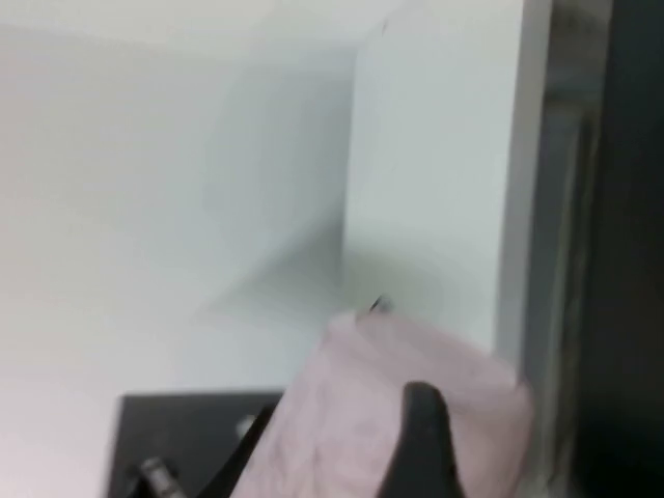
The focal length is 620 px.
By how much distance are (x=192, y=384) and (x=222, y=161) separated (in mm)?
415

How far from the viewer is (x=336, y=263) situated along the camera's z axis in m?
1.22

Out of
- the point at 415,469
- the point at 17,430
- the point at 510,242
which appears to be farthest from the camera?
the point at 17,430

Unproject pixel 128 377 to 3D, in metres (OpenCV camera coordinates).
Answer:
(-0.351, 0.216, 1.130)

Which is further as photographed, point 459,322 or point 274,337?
point 274,337

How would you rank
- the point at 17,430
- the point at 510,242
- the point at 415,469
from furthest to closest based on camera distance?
the point at 17,430
the point at 510,242
the point at 415,469

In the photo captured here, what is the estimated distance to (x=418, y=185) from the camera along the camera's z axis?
928mm

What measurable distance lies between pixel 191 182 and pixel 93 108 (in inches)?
7.75

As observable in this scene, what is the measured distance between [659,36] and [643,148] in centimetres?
9.5

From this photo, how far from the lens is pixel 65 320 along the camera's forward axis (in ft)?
3.56

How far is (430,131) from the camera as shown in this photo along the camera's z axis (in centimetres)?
90.7

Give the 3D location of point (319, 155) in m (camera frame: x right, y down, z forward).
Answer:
(-0.010, -0.194, 1.190)

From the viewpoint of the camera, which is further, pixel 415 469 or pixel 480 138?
pixel 480 138

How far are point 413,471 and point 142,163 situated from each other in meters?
1.06

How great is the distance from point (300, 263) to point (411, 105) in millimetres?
379

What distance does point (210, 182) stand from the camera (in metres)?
1.12

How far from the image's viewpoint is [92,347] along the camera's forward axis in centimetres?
110.4

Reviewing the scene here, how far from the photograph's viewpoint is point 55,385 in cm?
110.0

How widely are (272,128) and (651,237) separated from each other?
2.465 feet

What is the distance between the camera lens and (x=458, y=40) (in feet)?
2.77

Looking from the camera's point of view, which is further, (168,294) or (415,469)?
(168,294)

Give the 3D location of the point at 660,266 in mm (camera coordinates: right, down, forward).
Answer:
(280, 8, 527)

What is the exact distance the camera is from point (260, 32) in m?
1.12
